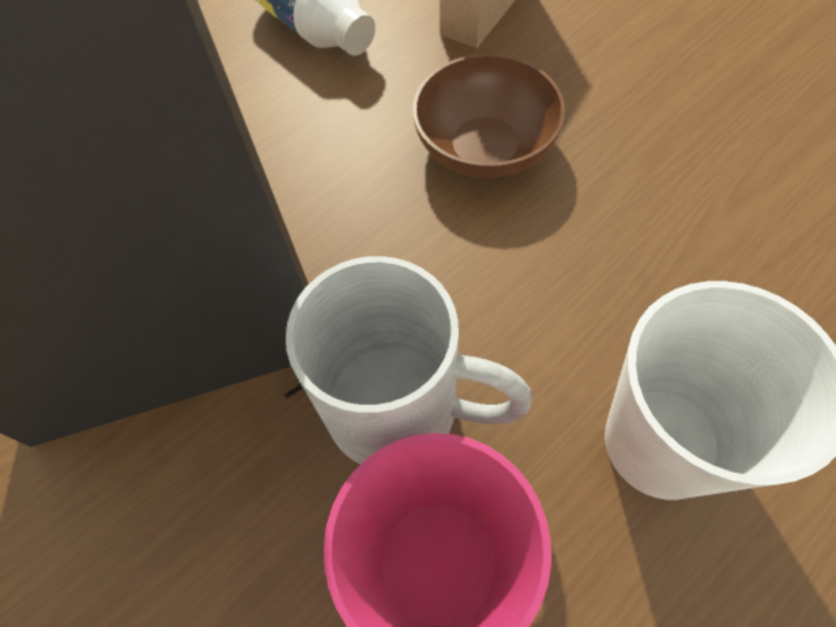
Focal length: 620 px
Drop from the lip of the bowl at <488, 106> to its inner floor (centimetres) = 3.2 cm
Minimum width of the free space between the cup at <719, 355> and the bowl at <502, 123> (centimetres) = 14.5 cm
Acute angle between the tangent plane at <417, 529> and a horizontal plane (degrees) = 0°
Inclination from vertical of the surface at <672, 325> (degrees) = 8°
